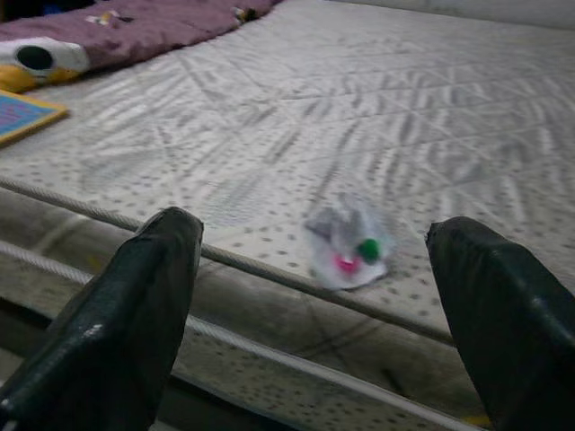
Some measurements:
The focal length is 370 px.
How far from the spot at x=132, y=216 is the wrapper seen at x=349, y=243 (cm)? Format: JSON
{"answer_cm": 21.8}
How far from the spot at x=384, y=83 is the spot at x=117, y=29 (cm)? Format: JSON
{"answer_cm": 63.0}
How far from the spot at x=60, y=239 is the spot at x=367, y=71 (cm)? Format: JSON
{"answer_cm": 64.8}
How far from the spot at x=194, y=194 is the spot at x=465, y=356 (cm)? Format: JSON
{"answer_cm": 35.2}
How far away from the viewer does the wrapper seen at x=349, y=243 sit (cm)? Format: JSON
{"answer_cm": 32.9}
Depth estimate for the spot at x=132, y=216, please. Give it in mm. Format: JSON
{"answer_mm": 368}
